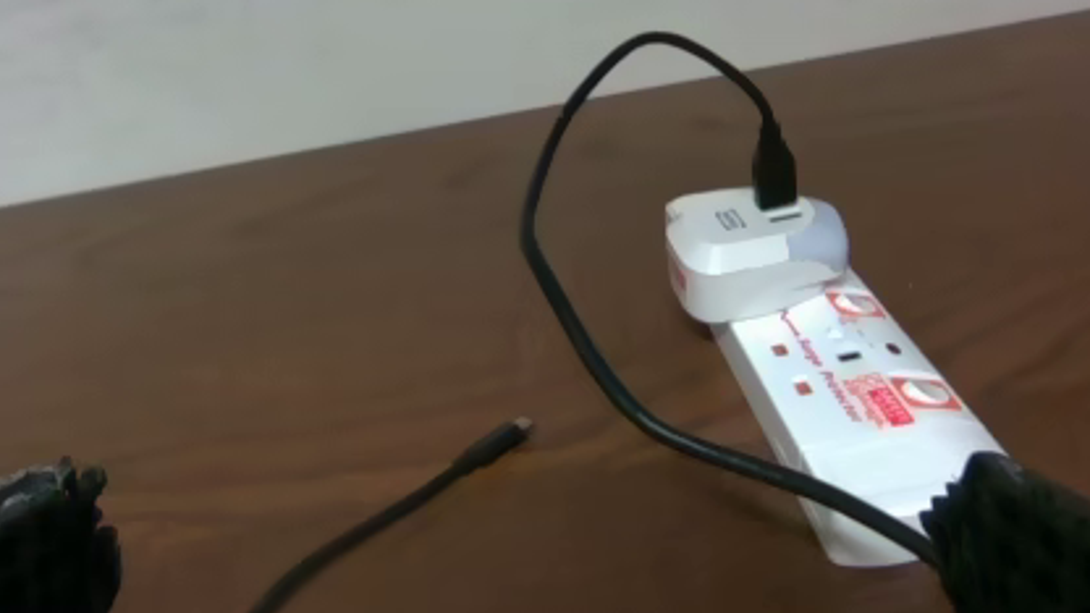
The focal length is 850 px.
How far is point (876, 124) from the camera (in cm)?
51.9
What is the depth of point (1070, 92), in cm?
51.1
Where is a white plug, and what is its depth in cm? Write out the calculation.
Pixel: (753, 260)
Edge pixels: (671, 265), (845, 236)
Span in the image = sqrt((845 - 671)^2 + (265 - 236)^2) = 176 px
True span: about 6.9 cm
Depth = focal length * true span / span in the image = 850 * 6.9 / 176 = 33.3 cm
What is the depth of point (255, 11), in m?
0.562
